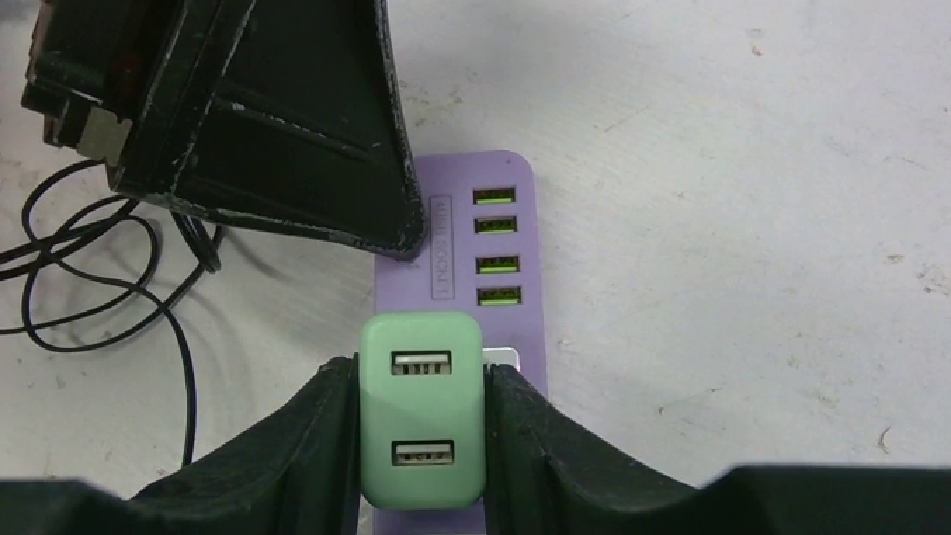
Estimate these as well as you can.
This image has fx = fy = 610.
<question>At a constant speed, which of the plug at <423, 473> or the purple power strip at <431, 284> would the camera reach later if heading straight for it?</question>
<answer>the purple power strip</answer>
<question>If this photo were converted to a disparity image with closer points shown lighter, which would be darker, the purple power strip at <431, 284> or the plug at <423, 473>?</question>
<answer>the purple power strip</answer>
